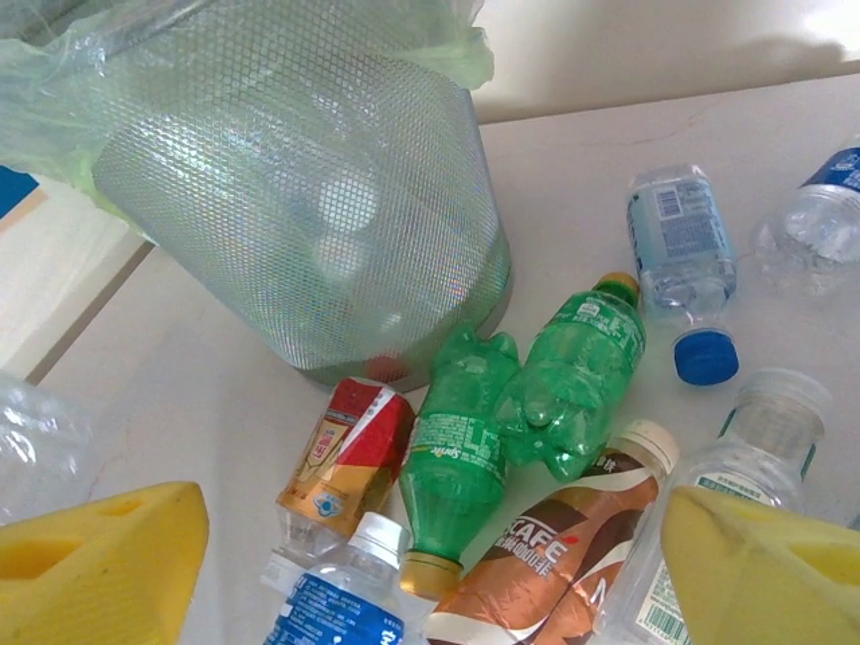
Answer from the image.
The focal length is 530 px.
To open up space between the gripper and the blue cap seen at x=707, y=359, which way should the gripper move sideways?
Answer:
left
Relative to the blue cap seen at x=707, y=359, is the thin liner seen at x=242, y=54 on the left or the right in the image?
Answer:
left
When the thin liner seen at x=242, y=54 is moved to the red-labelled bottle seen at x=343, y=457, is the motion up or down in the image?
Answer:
down
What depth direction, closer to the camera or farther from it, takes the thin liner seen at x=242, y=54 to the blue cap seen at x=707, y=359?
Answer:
farther
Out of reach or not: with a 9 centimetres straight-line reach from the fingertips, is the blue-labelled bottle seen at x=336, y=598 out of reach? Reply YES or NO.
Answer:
YES
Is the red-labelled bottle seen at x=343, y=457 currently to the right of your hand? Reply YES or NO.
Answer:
NO
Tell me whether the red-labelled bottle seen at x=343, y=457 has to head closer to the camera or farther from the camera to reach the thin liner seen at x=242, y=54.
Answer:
closer
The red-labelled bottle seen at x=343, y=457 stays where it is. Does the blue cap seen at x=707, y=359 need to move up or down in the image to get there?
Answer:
down
